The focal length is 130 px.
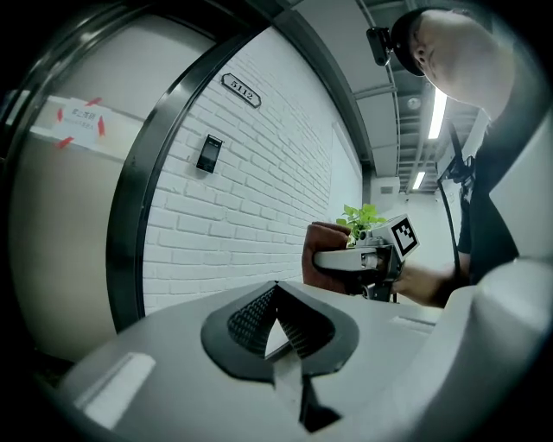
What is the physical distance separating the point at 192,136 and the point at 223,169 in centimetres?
18.8

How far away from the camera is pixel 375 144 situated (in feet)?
7.083

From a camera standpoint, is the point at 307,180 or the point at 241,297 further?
the point at 307,180

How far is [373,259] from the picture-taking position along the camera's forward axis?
17.3cm

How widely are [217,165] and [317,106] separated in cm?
149.5

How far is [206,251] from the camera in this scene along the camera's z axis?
1.621ft

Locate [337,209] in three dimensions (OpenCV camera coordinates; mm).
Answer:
(804, -135, 1640)

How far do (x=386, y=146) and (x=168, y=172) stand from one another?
3.453 m

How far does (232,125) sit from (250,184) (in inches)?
12.06

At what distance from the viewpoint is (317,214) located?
47.16 inches

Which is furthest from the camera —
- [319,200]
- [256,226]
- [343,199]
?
[343,199]

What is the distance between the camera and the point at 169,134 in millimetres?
329

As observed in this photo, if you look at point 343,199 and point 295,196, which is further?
point 343,199

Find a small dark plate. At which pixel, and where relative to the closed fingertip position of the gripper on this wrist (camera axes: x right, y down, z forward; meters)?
(207, 153), offset (-0.280, -0.315, 0.336)

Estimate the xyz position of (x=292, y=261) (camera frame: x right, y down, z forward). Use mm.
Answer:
(115, 309, 935)

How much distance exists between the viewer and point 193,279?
451 millimetres

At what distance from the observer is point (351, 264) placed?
17.8 centimetres

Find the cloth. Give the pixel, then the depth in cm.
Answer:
[313, 243], 20.0 cm

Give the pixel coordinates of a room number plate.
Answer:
(239, 89)

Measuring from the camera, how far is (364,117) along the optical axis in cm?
161.6
